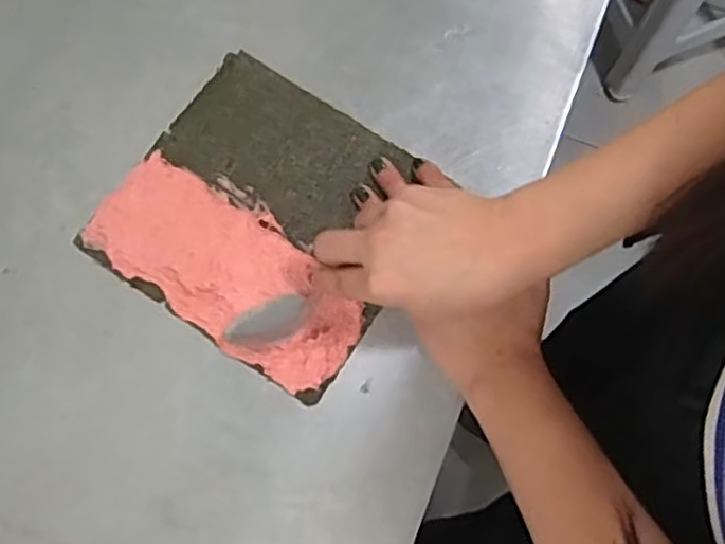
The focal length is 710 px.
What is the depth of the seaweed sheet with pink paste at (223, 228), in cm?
47.9
